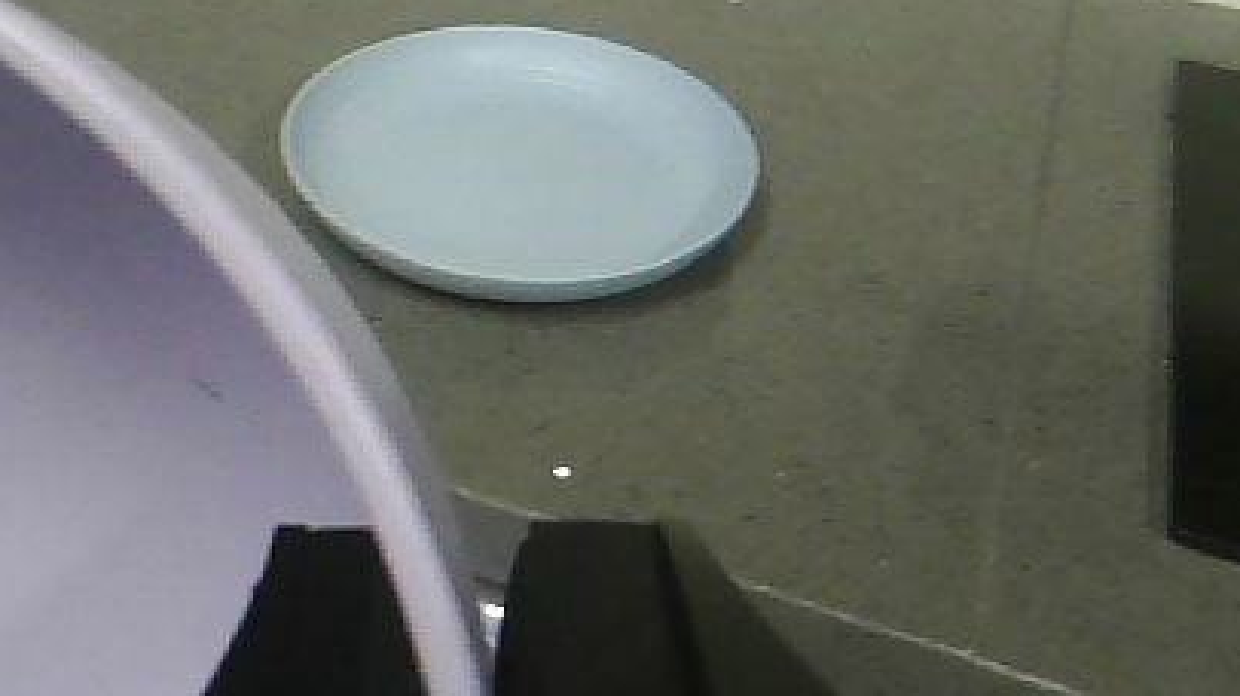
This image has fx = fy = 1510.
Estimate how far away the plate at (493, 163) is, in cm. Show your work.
True size ~ 22.2 cm
Endpoints: (285, 163), (758, 163)
Size in the image = 758 - 285 = 473 px
Depth = focal length * true size / size in the image = 1510 * 22.2 / 473 = 70.9 cm
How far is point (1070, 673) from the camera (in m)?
0.510
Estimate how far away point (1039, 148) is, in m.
0.795
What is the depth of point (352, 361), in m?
0.093
